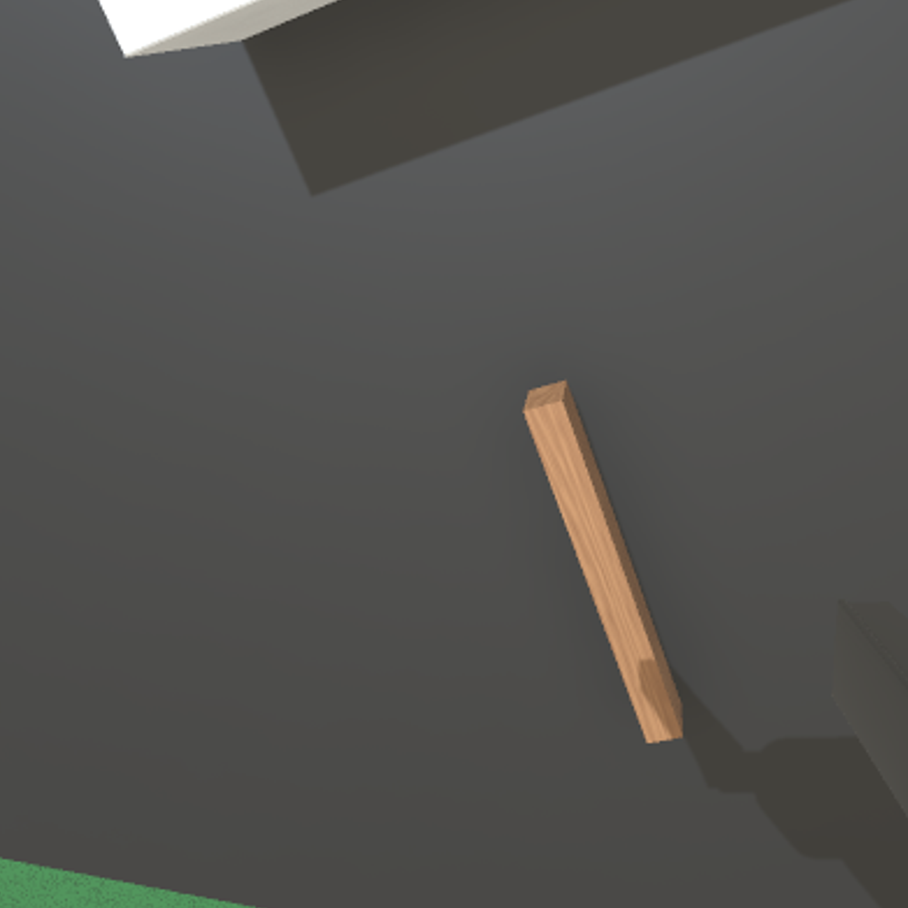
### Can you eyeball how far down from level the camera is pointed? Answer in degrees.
about 61 deg

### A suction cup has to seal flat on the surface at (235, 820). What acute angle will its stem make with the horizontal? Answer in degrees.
about 90 deg

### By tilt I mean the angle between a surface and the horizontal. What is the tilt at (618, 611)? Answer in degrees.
about 0 deg

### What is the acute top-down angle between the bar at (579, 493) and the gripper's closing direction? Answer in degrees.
about 71 deg

